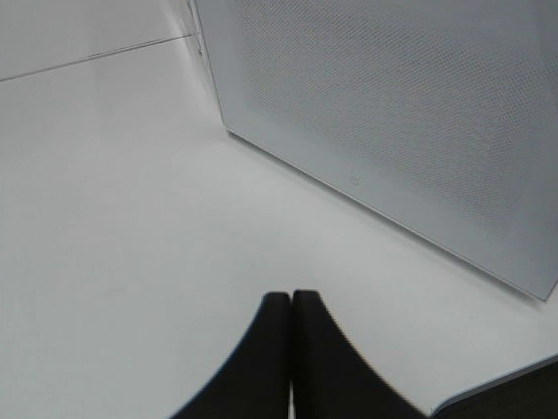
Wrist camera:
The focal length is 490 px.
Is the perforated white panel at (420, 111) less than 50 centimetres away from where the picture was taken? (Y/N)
Y
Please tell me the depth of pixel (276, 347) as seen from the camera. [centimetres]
Its depth is about 9 centimetres.
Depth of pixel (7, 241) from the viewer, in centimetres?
Pixel (7, 241) sits about 48 centimetres away.
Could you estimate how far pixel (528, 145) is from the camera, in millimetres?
Close to 284 millimetres.
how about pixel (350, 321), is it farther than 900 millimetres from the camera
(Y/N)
N
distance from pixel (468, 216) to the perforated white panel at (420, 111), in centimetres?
Straight line: 9 centimetres.
